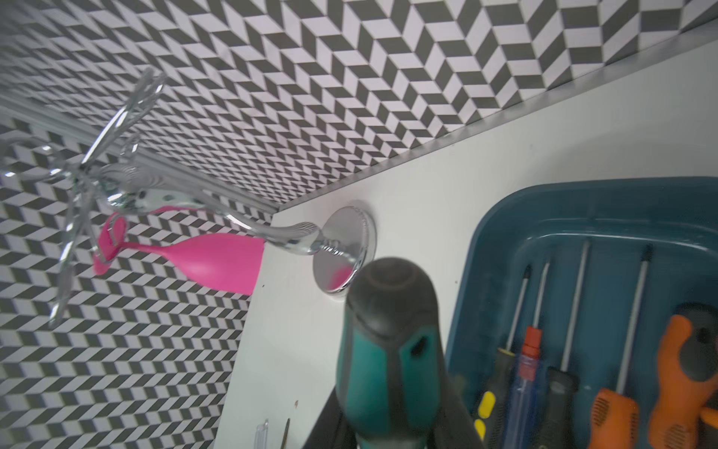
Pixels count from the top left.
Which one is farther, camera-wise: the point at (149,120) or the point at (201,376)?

The point at (201,376)

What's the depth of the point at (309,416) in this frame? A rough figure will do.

Approximately 15 inches

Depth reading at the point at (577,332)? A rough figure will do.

Approximately 8 inches

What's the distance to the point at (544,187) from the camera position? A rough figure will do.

Approximately 7 inches

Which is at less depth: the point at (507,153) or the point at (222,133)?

The point at (507,153)

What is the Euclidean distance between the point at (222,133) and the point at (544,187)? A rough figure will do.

Approximately 20 inches

